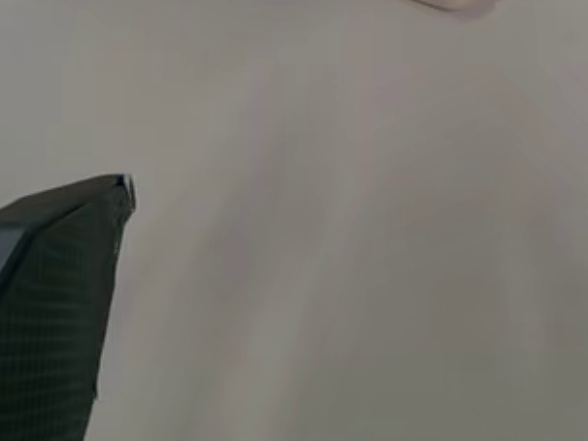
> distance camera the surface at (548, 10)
Around 281 millimeters.
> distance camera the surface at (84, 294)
Around 88 millimeters.
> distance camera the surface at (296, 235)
Around 197 millimeters.
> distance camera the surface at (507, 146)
Around 220 millimeters.
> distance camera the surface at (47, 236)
Around 78 millimeters.
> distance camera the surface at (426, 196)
Around 205 millimeters.
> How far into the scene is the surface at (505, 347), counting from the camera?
Around 169 millimeters.
